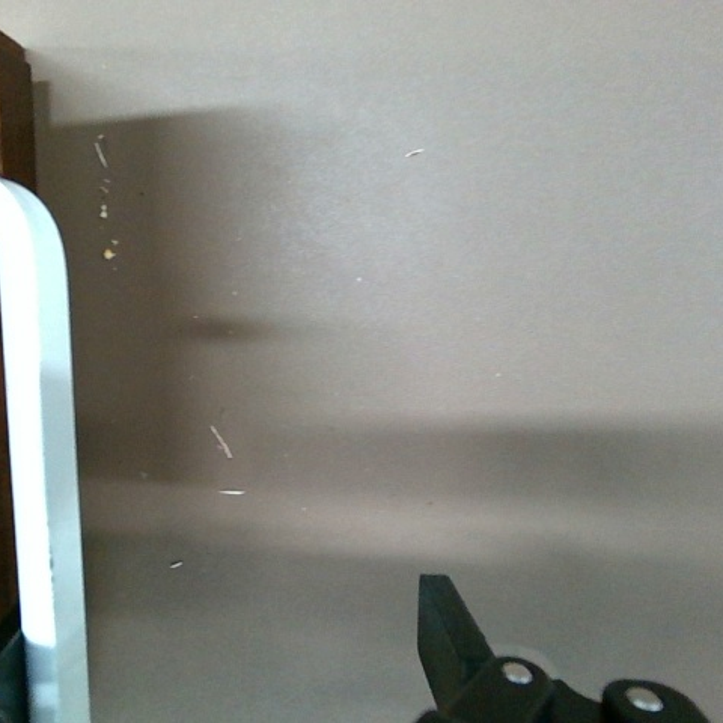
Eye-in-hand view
[INFO] the white handle seen at (33, 294) offset from gripper (L/R): Left by 3.8 centimeters
[INFO] the white handle seen at (33, 294) depth (from camera): 11.1 centimeters
